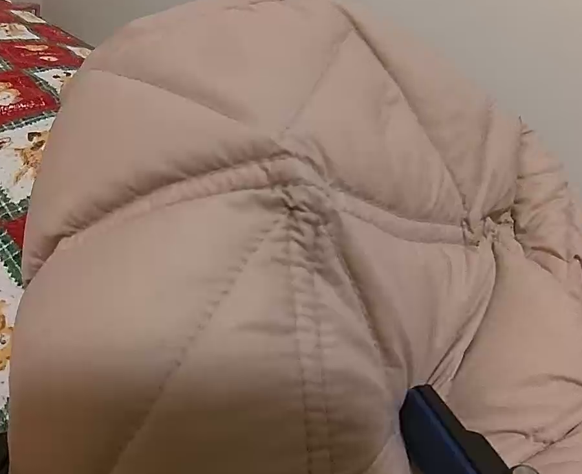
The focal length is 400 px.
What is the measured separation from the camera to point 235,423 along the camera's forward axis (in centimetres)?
6.2

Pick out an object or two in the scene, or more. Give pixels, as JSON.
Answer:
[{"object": "pale pink quilted puffer jacket", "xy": [292, 296]}]

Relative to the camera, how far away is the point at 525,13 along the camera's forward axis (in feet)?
2.263

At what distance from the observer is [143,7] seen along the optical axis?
3.952ft

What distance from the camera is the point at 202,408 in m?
0.061

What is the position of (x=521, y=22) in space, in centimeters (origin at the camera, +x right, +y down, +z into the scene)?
(54.7, -49.7, 70.6)

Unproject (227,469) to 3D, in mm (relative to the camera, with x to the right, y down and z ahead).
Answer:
(-10, 40, 59)

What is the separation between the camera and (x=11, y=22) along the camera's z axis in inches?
13.62

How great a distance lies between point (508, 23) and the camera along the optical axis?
2.378ft

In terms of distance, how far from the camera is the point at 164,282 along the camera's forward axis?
0.225 ft

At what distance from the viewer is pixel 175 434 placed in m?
0.058
